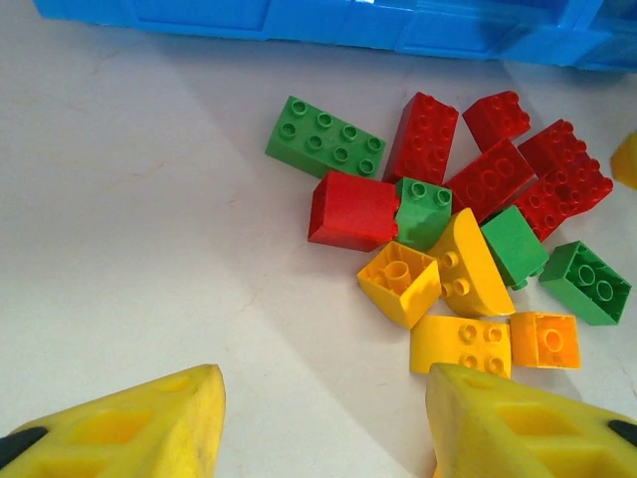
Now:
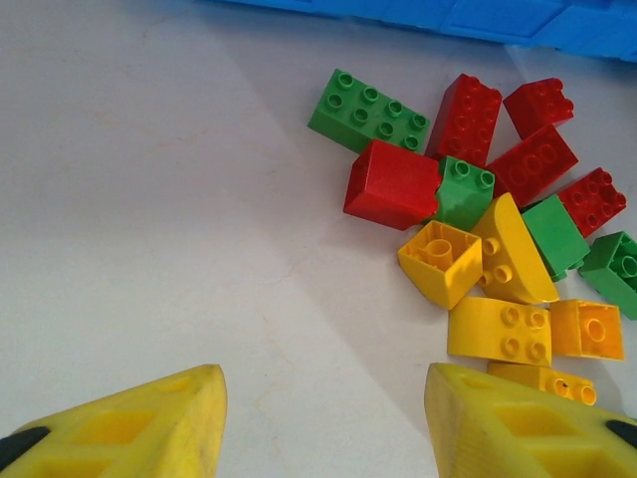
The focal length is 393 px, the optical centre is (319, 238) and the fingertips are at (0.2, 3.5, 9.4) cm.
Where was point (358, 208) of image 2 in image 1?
[321, 237]
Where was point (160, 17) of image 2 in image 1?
[112, 50]
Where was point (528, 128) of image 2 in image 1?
[486, 142]
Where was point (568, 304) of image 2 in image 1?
[526, 316]
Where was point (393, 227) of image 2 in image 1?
[355, 249]
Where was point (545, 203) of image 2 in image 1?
[504, 214]
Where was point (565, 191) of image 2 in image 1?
[523, 196]
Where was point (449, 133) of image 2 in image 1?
[405, 154]
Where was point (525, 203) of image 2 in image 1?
[483, 216]
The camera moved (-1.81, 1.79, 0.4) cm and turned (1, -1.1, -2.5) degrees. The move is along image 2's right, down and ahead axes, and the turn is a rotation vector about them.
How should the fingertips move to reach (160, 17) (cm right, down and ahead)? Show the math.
In image 1: (112, 50)
Lens distortion: small
Corrected for the turn = (112, 50) rotated by (-1, 1.1, 2.5) degrees = (131, 52)
Shift in y = 52 - 17 = 35 px
Pixels from centre = 52 - 238 = -186 px
Depth = (focal length * move down - pixels from centre * move ahead) / shift = (393 * 1.79 - (-186) * 0.4) / 35 = (703.47 - (-74.4)) / 35 = 777.87 / 35 = 22.2 cm
Right of the camera: about -9.1 cm
Down from the camera: about -12.7 cm
Offset = (right, down, depth) - fingertips = (-9.1, -12.7, 22.2) - (0.2, 3.5, 9.4) = (-9.3, -16.2, 12.8) cm
If I closed now, would that point be between the fingertips? no
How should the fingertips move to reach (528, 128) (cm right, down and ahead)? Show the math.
In image 1: (486, 142)
Lens distortion: small
Corrected for the turn = (486, 142) rotated by (-1, 1.1, 2.5) degrees = (498, 156)
Shift in x = 498 - 528 = -30 px
Pixels from centre = 498 - 319 = 179 px
Depth = (focal length * move right - pixels from centre * move ahead) / shift = (393 * (-1.81) - 179 * 0.4) / (-30) = (-711.33 - 71.6) / (-30) = -782.93 / (-30) = 26.1 cm
Right of the camera: about 14.0 cm
Down from the camera: about -7.4 cm
Offset = (right, down, depth) - fingertips = (14.0, -7.4, 26.1) - (0.2, 3.5, 9.4) = (13.8, -10.9, 16.7) cm
If I closed now, would that point be between the fingertips? no
